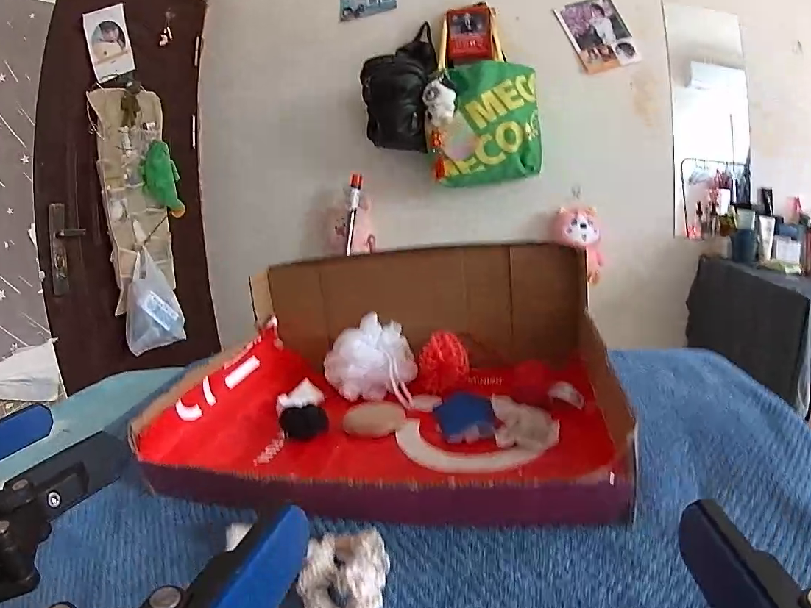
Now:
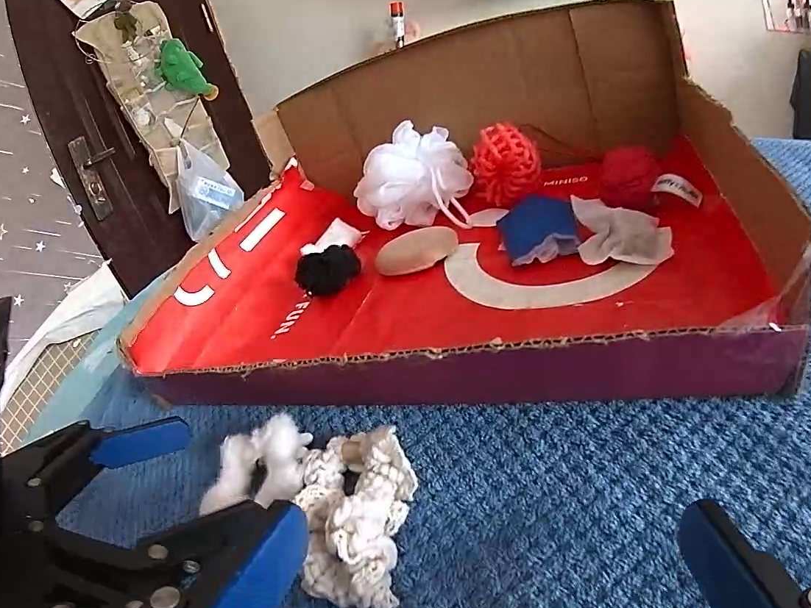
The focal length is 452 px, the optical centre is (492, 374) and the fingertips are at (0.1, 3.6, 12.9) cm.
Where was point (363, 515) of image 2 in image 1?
[364, 574]
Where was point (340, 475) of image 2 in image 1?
[333, 558]
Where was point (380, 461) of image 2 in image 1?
[367, 549]
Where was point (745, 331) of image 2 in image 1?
[595, 482]
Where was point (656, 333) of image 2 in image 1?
[542, 481]
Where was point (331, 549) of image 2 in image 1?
[342, 593]
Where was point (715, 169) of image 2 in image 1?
[594, 382]
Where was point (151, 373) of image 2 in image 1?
[158, 463]
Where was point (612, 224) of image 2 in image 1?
[518, 418]
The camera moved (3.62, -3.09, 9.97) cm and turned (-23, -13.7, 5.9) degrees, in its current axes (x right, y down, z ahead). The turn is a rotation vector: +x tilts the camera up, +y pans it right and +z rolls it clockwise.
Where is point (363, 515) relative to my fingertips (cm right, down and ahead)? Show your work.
Same point in image 1: (364, 574)
Lens distortion: too large to triangulate
Estimated depth ≈ 13.2 cm
Right of the camera ≈ -4.0 cm
Down from the camera ≈ 4.4 cm
From the fingertips = (right, down, depth) − fingertips = (-4.0, 4.4, 13.2) − (0.1, 3.6, 12.9) = (-4.1, 0.8, 0.3) cm
Would the fingertips close on that exact spot? maybe
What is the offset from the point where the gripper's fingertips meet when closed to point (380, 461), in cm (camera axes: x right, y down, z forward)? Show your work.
Same point in image 1: (367, 549)
Lens distortion: too large to triangulate
Estimated depth ≈ 15.9 cm
Right of the camera ≈ -4.1 cm
Down from the camera ≈ 3.2 cm
From the fingertips = (right, down, depth) − fingertips = (-4.1, 3.2, 15.9) − (0.1, 3.6, 12.9) = (-4.2, -0.4, 3.0) cm
Would the fingertips close on that exact spot? no
